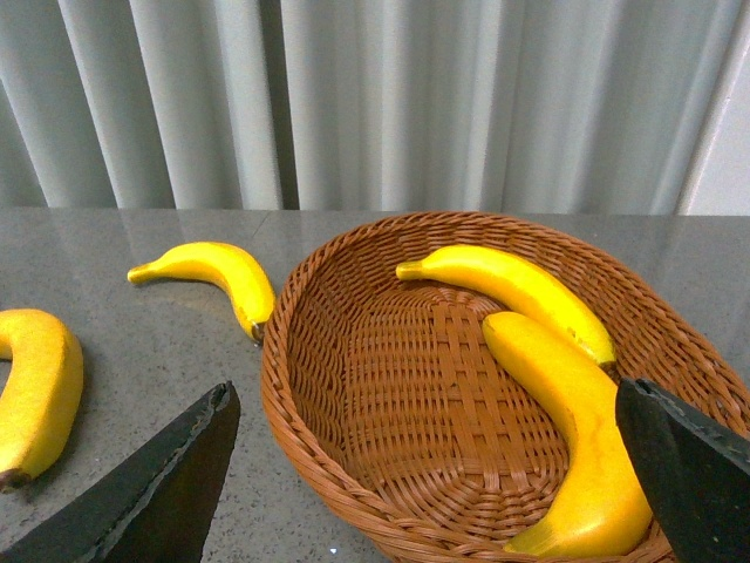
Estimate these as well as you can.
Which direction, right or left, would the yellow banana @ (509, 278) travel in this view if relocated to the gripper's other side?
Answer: left
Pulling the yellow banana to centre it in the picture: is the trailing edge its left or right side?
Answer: right
